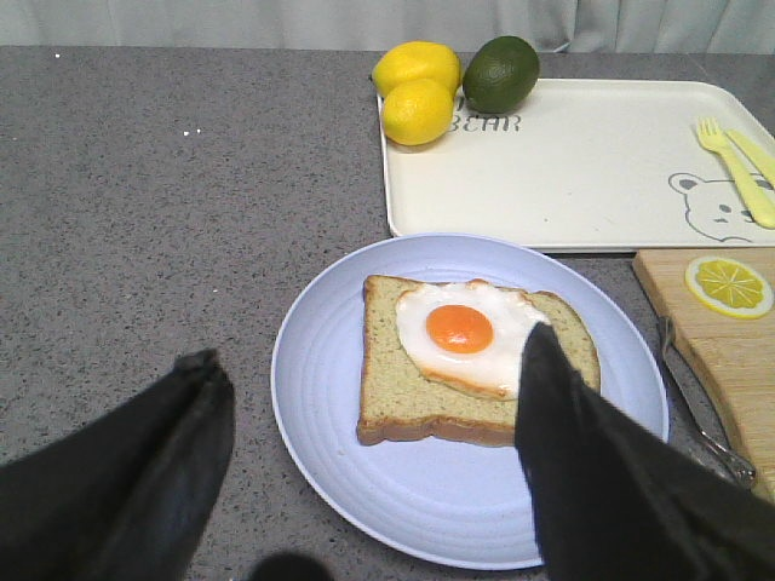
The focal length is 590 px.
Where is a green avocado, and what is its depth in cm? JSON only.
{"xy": [501, 73], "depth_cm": 56.5}
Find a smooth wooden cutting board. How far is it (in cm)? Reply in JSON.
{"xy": [728, 351], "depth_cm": 37.9}
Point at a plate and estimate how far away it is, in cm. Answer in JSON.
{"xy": [448, 502], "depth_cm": 31.7}
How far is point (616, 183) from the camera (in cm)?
53.0
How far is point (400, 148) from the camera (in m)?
0.554
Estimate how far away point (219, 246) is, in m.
0.451
